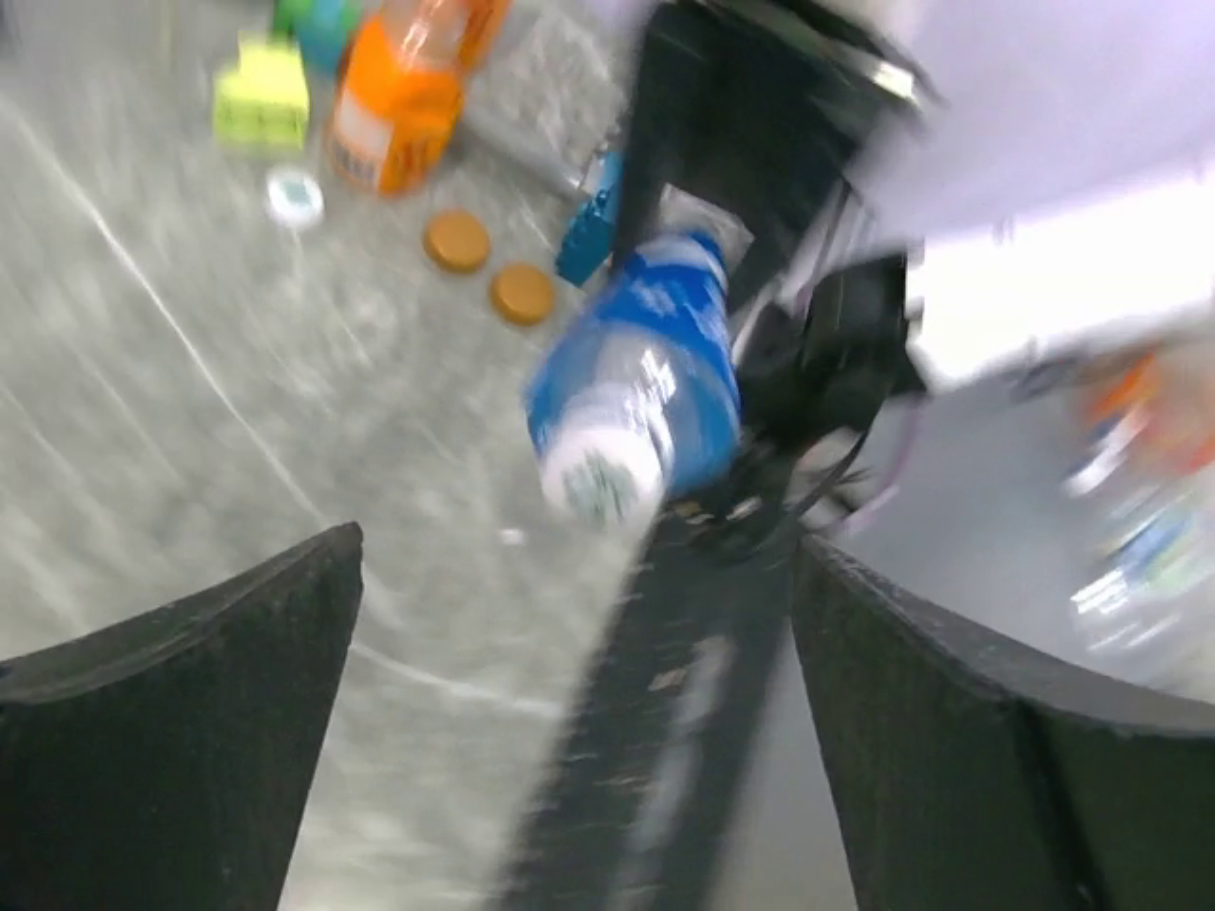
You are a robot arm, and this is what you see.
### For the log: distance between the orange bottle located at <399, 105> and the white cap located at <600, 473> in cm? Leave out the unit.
29.6

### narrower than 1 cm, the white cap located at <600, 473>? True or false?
false

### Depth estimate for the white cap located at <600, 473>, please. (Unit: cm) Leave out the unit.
18.1

